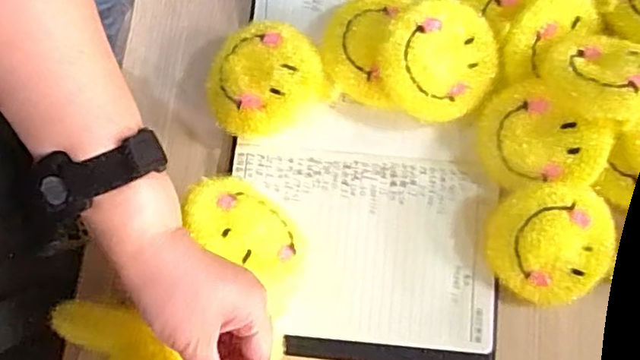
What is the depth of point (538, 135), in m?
0.496
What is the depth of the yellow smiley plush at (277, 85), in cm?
55.7
